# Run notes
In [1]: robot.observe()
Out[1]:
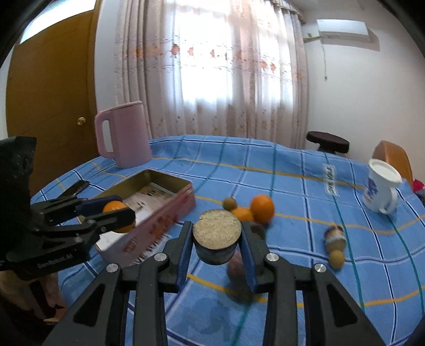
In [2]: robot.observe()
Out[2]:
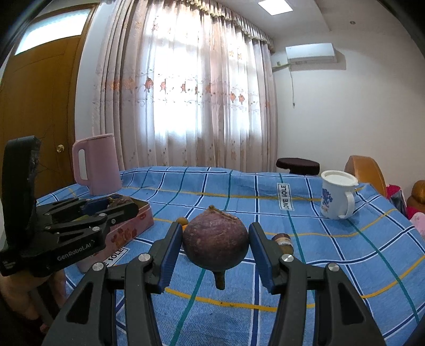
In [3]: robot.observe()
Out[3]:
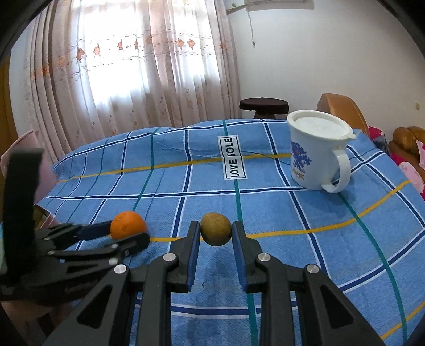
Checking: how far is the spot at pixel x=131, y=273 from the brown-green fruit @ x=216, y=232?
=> 7.1 centimeters
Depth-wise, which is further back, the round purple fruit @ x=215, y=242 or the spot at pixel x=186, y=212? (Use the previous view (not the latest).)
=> The spot at pixel x=186, y=212
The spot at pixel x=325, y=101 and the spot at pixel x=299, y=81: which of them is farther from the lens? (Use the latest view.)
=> The spot at pixel x=299, y=81
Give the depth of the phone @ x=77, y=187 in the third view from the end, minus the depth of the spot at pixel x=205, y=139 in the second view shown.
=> -119.2 centimeters
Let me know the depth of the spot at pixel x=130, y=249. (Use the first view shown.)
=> 18.4 centimeters
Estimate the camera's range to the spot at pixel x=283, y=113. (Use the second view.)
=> 232.5 centimeters
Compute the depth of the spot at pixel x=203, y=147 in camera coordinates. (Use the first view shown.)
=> 50.9 centimeters
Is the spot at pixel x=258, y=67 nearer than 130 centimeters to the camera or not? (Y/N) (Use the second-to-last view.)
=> N
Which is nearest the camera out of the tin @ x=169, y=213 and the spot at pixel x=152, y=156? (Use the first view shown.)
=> The tin @ x=169, y=213
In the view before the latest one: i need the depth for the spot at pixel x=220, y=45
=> 143.6 centimeters
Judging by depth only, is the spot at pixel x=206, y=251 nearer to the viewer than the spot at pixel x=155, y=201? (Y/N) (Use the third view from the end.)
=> Y
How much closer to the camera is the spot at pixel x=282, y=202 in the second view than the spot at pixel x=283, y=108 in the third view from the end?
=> 144.4 centimeters
